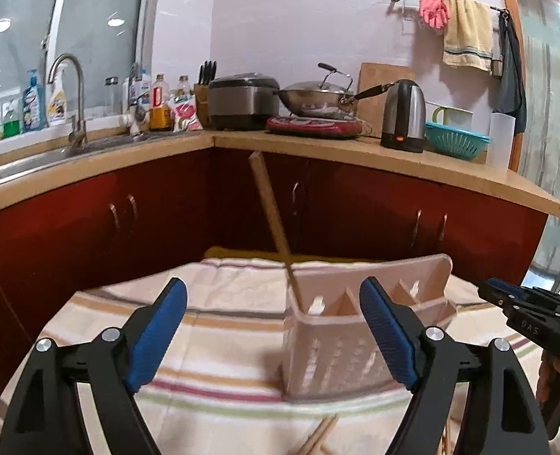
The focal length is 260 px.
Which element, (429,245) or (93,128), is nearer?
(429,245)

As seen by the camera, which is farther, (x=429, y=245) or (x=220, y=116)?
(x=220, y=116)

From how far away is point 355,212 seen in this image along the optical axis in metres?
0.693

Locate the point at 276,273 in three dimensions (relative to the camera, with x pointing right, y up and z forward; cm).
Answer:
(-0.7, -8.7, 48.3)

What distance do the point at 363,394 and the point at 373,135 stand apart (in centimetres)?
102.0

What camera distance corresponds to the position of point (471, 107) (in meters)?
0.814

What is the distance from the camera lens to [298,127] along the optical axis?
79.3 centimetres

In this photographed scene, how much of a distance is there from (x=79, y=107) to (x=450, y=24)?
1.537 m

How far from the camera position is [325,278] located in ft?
0.745

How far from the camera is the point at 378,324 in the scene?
0.096m

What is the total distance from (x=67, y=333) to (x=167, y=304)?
0.341m

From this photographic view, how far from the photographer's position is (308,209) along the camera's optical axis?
2.508 feet

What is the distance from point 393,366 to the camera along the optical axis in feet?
0.253

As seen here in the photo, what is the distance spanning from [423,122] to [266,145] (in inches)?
20.02

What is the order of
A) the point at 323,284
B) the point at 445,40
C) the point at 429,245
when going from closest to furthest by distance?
the point at 323,284 < the point at 429,245 < the point at 445,40

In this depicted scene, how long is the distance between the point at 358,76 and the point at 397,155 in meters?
0.650

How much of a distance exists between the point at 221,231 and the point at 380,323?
3.050 feet

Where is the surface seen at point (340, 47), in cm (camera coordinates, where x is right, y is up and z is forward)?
(29.4, 84.8, 99.9)

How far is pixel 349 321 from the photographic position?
173mm

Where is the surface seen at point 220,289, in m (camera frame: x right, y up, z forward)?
(-0.102, -0.106, 0.428)

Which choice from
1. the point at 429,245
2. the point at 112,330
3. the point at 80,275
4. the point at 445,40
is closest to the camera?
the point at 112,330

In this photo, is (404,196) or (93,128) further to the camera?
(93,128)

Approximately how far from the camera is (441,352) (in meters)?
0.065
